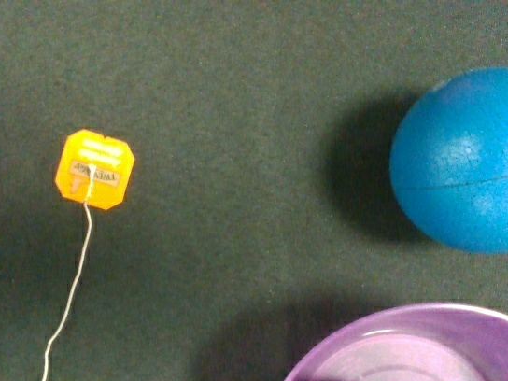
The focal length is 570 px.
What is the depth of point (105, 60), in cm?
23.0
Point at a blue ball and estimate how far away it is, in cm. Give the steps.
Position in the image: (458, 162)
Edges: (452, 78), (452, 246)
Apparent size = 246 - 78 = 168 px
True size ≈ 5.6 cm
Distance = focal length * true size / apparent size = 570 * 5.6 / 168 = 19.0 cm
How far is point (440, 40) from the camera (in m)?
0.23
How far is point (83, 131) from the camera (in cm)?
22.7
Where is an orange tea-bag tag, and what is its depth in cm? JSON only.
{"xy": [94, 169], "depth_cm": 22.4}
